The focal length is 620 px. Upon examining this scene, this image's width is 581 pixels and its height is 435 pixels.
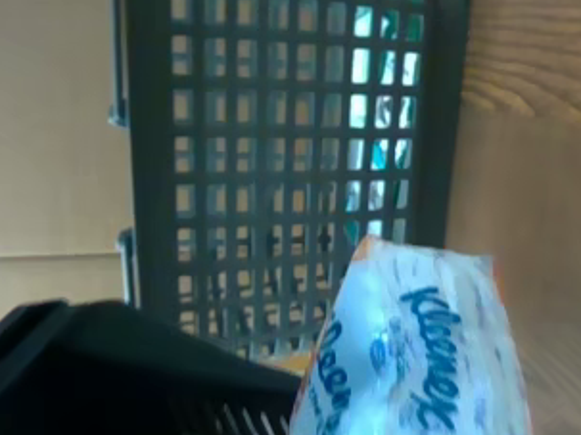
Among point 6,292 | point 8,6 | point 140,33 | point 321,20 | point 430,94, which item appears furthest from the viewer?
point 6,292

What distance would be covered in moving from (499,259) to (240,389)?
0.375 metres

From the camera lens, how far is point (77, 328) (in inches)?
6.06

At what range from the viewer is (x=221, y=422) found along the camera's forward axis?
0.141 m

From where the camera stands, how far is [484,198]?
0.496 meters

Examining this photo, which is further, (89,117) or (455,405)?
(89,117)

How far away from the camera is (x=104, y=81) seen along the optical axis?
918 mm

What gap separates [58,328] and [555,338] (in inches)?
13.19

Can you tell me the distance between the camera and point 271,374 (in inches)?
5.48

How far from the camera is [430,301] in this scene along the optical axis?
88 millimetres

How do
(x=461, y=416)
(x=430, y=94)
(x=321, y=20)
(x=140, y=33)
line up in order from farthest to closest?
(x=430, y=94) → (x=321, y=20) → (x=140, y=33) → (x=461, y=416)

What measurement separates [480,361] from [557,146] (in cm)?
35.0

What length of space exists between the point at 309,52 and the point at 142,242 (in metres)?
0.197

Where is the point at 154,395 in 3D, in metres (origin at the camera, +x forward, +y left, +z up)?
(0.142, 0.029, -0.039)

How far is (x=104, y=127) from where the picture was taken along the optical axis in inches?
36.76

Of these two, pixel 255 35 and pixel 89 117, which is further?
pixel 89 117

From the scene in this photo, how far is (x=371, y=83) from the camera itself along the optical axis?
518 millimetres

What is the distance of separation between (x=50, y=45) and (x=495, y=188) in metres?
0.659

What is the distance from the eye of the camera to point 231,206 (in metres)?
0.523

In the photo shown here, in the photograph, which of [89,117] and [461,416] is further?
[89,117]

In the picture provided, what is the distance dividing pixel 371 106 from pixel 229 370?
1.355ft

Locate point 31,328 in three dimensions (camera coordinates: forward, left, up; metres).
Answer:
(0.170, 0.064, -0.028)

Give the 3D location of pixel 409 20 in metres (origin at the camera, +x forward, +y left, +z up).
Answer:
(0.512, -0.099, 0.163)
